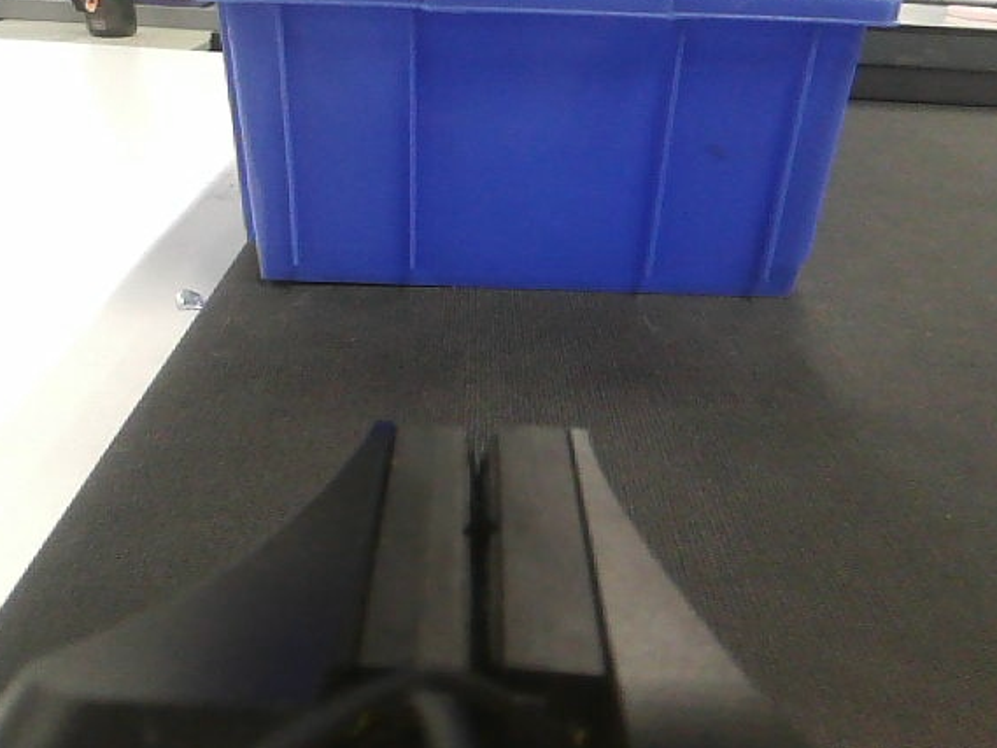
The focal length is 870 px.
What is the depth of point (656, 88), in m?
0.448
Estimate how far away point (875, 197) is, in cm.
69.8
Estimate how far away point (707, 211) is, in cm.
48.0
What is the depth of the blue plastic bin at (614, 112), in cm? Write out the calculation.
Real span ~ 31.9 cm
Edges: (231, 101), (840, 120)
Span in the image = sqrt((840 - 231)**2 + (120 - 101)**2) = 609 px
Depth = focal length * real span / span in the image = 870 * 31.9 / 609 = 45.6 cm
